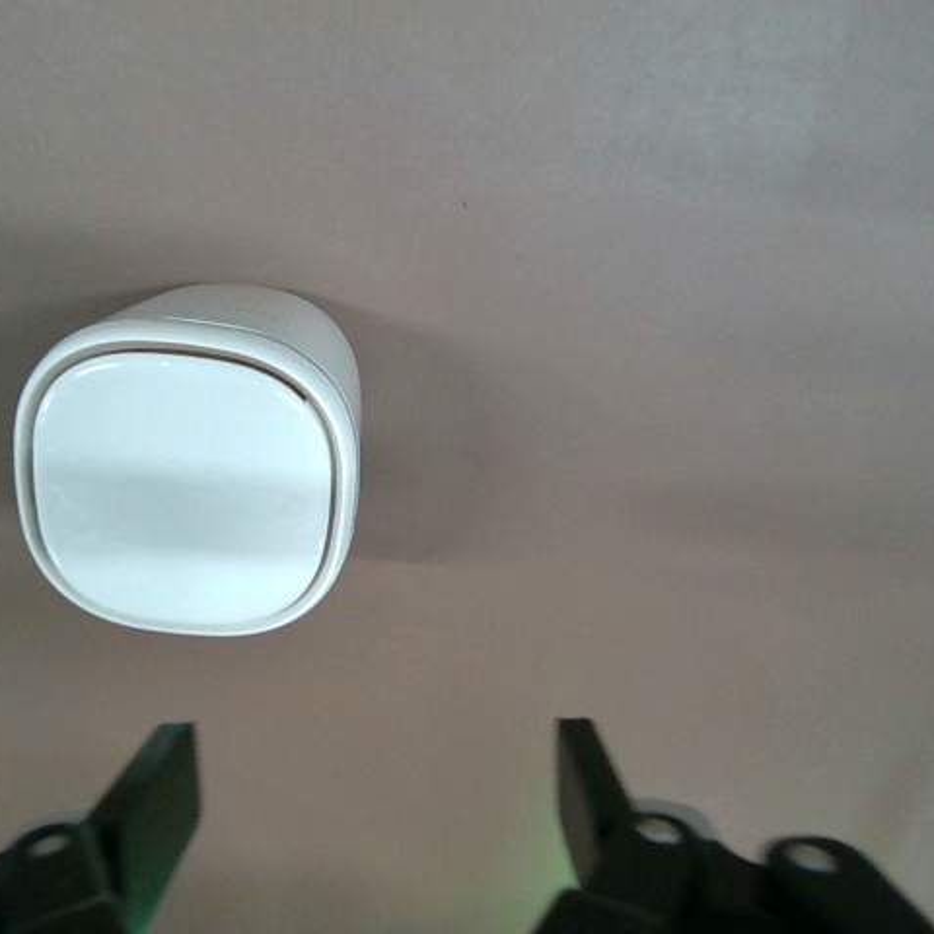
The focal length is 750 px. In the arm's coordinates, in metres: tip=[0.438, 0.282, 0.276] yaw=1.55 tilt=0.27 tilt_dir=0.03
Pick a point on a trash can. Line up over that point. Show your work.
Trash can: at (189, 462)
Where the gripper would land: (406, 369)
Gap right in the picture ≈ -0.079 m
Gap up in the picture ≈ 0.003 m
Picture right, in the arm's axes = (cos(yaw), sin(yaw)) = (cos(1.55), sin(1.55)) = (0.021, 1.000)
Picture up, in the arm's axes = (-sin(yaw), cos(yaw)) = (-1.000, 0.021)
Move = gap right * picture right + gap up * picture up = -0.079 * (0.021, 1.000) + 0.003 * (-1.000, 0.021) = (-0.005, -0.079) m
New position = tip + move = (0.438, 0.282) + (-0.005, -0.079) = (0.433, 0.203) m
Distance to move = sqrt((-0.005)^2 + (-0.079)^2) = 0.079 m
Already lined up (within 0.02 m)? 0.079 >= 0.02, so no
